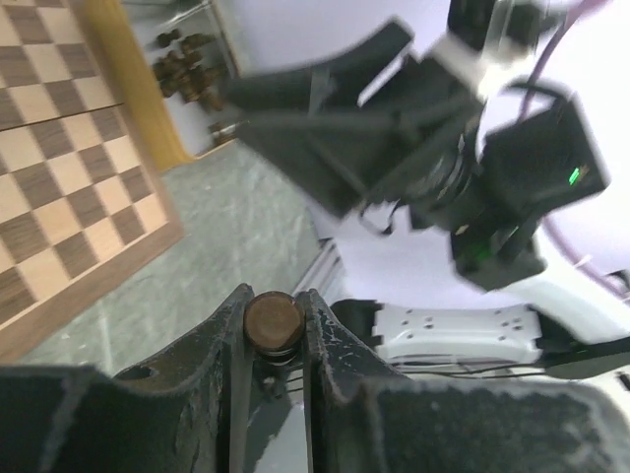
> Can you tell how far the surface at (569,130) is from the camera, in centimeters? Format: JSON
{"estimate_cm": 26.4}
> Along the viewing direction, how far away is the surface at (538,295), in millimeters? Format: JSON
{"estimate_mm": 405}
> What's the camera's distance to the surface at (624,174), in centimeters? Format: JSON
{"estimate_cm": 69.5}
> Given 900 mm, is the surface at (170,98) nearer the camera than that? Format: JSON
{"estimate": true}
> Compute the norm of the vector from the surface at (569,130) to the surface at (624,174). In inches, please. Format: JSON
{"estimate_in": 21.6}
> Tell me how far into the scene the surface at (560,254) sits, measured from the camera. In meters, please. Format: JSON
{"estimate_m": 0.398}
